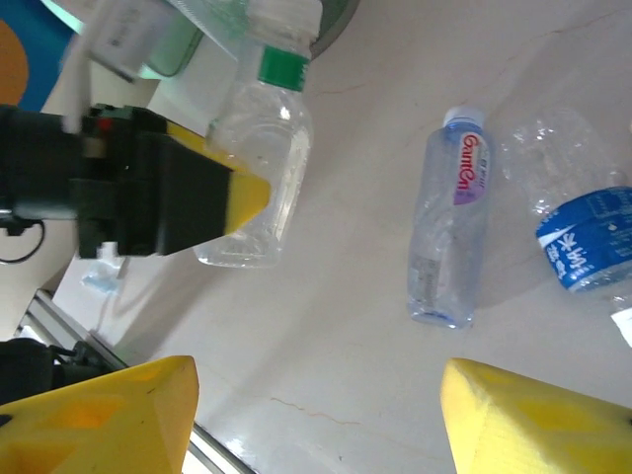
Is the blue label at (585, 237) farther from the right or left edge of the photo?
Left.
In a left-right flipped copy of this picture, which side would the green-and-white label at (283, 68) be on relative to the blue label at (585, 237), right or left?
Right.
